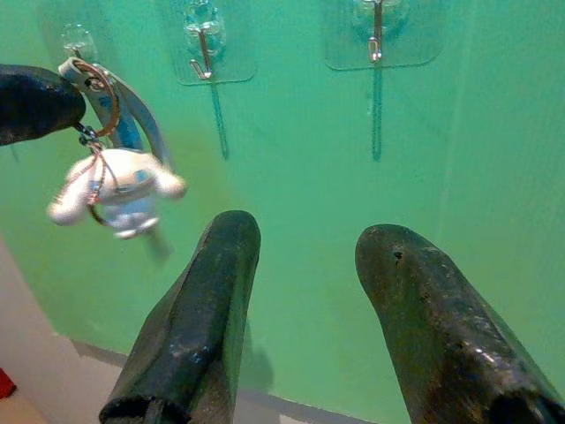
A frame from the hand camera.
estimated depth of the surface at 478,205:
0.18 m
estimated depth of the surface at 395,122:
0.17 m
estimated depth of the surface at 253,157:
0.21 m
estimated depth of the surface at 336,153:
0.19 m
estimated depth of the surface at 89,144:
0.15 m
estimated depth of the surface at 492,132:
0.16 m
